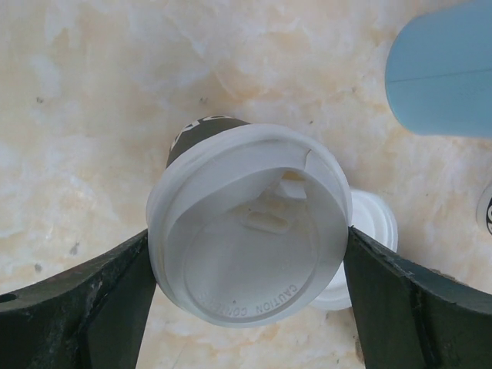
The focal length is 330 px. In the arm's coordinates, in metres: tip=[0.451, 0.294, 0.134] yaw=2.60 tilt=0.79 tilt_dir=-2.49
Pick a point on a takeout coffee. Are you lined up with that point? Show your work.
Takeout coffee: at (246, 231)
Spot straight below the gripper: (252, 233)
Gap right in the picture ≈ -0.010 m
Gap up in the picture ≈ 0.007 m
Picture right, in the arm's axes = (cos(yaw), sin(yaw)) = (cos(2.60), sin(2.60)) = (-0.857, 0.516)
Picture up, in the arm's axes = (-sin(yaw), cos(yaw)) = (-0.516, -0.857)
Move = gap right × picture right + gap up × picture up = -0.010 × (-0.857, 0.516) + 0.007 × (-0.516, -0.857) = (0.005, -0.011) m
New position = tip + move = (0.451, 0.294) + (0.005, -0.011) = (0.456, 0.283) m
Distance to move = √(0.005² + (-0.011)²) = 0.012 m
Lined up (within 0.02 m)? 0.012 < 0.02, so yes
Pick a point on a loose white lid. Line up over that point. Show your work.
Loose white lid: at (373, 223)
Spot straight below the gripper: (252, 233)
Gap right in the picture ≈ 0.126 m
Gap up in the picture ≈ -0.025 m (measured in the arm's xy plane; from this camera angle, the point appears above the landing spot)
Picture right, in the arm's axes = (cos(yaw), sin(yaw)) = (cos(2.60), sin(2.60)) = (-0.857, 0.516)
Picture up, in the arm's axes = (-sin(yaw), cos(yaw)) = (-0.516, -0.857)
Move = gap right × picture right + gap up × picture up = 0.126 × (-0.857, 0.516) + (-0.025) × (-0.516, -0.857) = (-0.095, 0.086) m
New position = tip + move = (0.451, 0.294) + (-0.095, 0.086) = (0.356, 0.380) m
Distance to move = √((-0.095)² + 0.086²) = 0.128 m
Lined up before the move (within 0.02 m)? 0.128 ≥ 0.02, so no
